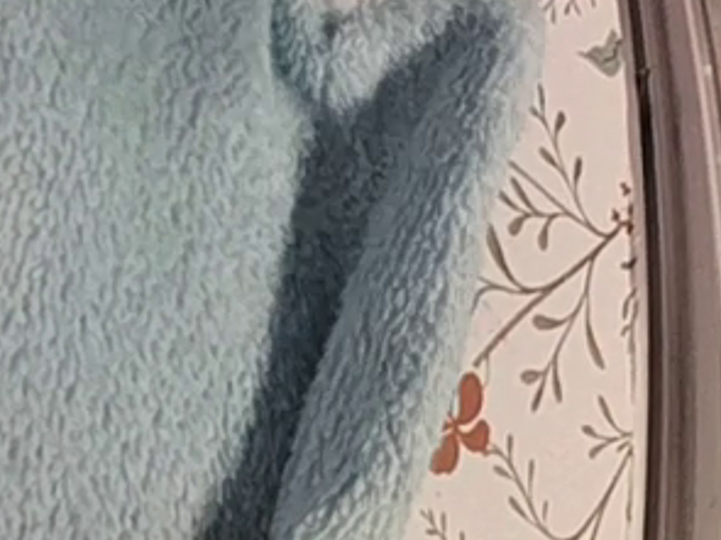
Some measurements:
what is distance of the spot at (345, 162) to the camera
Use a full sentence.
The camera sees the spot at (345, 162) at a depth of 11.5 centimeters.
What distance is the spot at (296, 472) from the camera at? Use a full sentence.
The photo places the spot at (296, 472) at a depth of 9.7 centimeters.
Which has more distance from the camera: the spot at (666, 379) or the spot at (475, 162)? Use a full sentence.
Ranking the spot at (475, 162) and the spot at (666, 379) by depth, the farther comes out as the spot at (666, 379).
